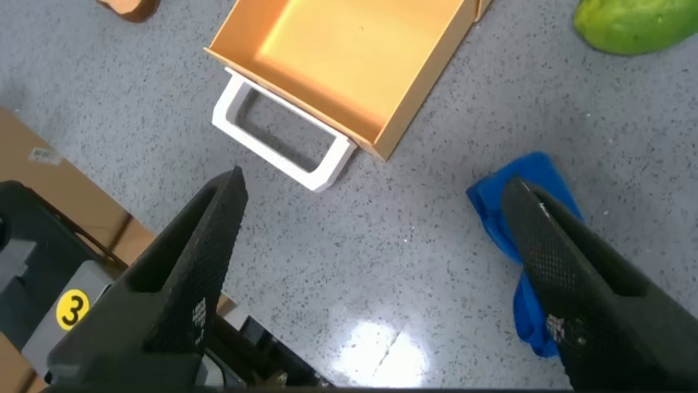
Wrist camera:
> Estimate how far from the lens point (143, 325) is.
About 6.6 centimetres.
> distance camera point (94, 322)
About 6.7 centimetres.
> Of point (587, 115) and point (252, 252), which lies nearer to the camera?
Point (587, 115).
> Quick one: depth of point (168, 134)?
About 41.2 centimetres.
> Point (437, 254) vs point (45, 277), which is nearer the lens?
Point (437, 254).
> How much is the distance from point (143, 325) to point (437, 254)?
About 27.3 centimetres.
